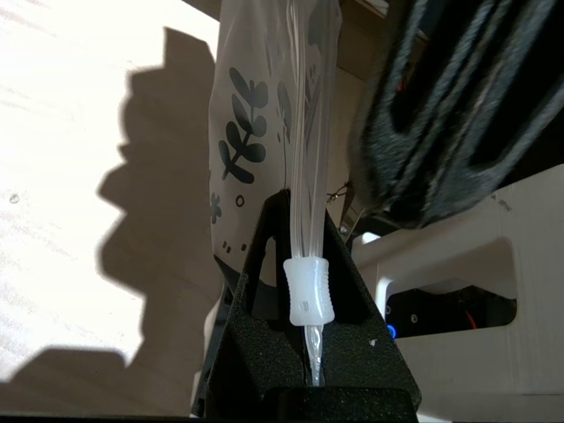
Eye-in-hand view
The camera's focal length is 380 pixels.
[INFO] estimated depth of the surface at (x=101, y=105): 0.245 metres
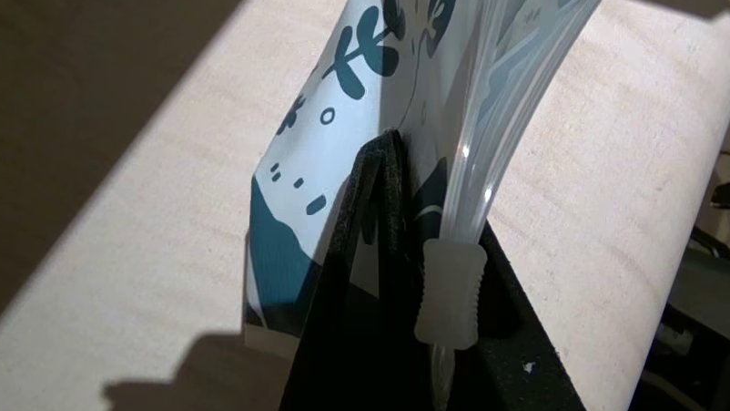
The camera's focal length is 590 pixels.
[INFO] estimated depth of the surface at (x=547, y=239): 0.224 metres
